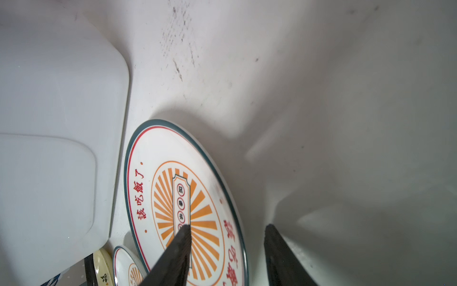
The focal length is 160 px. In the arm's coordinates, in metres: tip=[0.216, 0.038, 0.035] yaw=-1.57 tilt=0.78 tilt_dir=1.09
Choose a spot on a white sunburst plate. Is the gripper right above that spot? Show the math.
White sunburst plate: at (176, 190)
Where the gripper would land: (233, 226)
Offset right in the picture ≈ -0.074 m
Offset up in the picture ≈ -0.002 m
Picture right, in the arm's axes = (cos(yaw), sin(yaw)) = (cos(-1.57), sin(-1.57)) = (0.001, -1.000)
Picture up, in the arm's axes = (-sin(yaw), cos(yaw)) = (1.000, 0.001)
Move = offset right × picture right + offset up × picture up = -0.074 × (0.001, -1.000) + (-0.002) × (1.000, 0.001) = (-0.002, 0.074) m
Target = tip + move = (0.216, 0.038) + (-0.002, 0.074) = (0.214, 0.112) m
Length of the move = √((-0.002)² + 0.074²) = 0.074 m
Lined up (within 0.02 m)? 0.074 ≥ 0.02, so no
